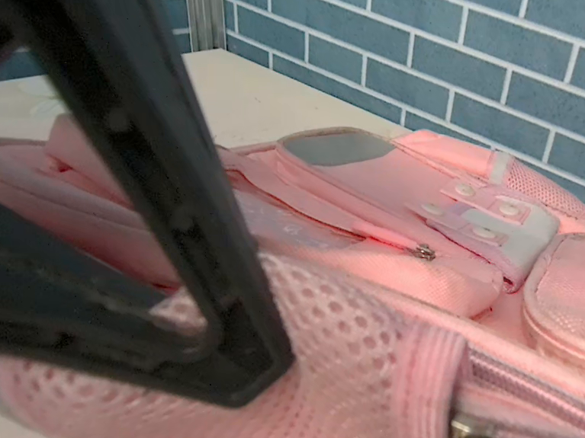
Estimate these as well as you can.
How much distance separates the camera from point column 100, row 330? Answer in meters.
0.085 m
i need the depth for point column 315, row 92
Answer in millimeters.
667 mm
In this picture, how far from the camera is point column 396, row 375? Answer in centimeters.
8.3 cm
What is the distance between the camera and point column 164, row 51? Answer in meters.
0.080 m
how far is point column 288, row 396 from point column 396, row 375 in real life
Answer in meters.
0.022 m
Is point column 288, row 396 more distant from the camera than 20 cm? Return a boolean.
false
